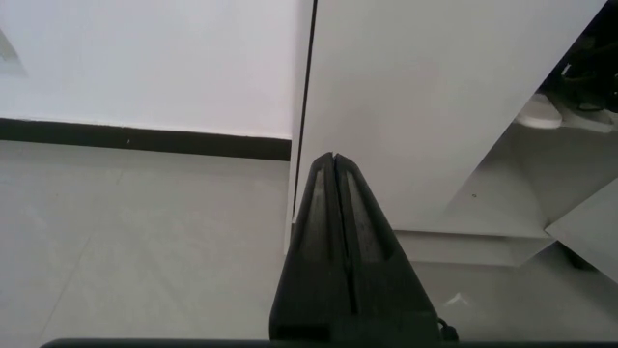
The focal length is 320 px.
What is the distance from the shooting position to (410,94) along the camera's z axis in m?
0.34

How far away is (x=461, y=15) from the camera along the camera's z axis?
28.2 cm

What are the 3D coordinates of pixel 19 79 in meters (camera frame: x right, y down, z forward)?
(-0.591, -0.200, 0.641)

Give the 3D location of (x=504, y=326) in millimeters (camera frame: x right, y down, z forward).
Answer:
(391, 296, 616)

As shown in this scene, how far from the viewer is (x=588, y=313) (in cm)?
64.8

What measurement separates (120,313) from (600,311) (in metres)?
0.95

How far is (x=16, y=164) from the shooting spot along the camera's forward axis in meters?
0.71

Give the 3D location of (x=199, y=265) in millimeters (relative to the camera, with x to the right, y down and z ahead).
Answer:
(-214, 174, 622)

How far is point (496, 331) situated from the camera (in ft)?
2.00

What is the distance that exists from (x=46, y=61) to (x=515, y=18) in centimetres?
77.9

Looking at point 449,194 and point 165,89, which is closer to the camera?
point 449,194

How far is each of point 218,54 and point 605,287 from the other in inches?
37.86

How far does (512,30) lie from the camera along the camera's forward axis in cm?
29.1

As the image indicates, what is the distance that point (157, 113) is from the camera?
2.293 ft

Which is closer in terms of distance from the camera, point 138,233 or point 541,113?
point 541,113

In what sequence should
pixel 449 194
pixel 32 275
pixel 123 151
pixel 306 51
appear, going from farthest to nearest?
pixel 123 151
pixel 32 275
pixel 449 194
pixel 306 51

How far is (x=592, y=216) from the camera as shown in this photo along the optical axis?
507 mm

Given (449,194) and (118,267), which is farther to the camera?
(118,267)

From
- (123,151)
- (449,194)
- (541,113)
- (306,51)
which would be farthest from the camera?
(123,151)

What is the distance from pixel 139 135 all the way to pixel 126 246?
0.849 ft

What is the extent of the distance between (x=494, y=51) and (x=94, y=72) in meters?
0.70

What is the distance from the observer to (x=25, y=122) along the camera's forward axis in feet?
2.33

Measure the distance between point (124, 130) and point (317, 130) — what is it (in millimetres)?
555
